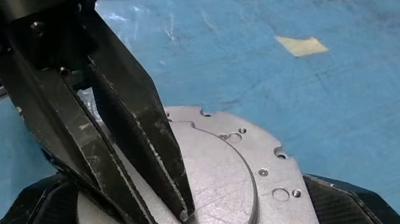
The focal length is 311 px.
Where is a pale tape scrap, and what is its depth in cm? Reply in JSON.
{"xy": [300, 45], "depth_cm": 21.3}
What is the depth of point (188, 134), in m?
0.10
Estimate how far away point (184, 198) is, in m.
0.08
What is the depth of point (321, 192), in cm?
8.5
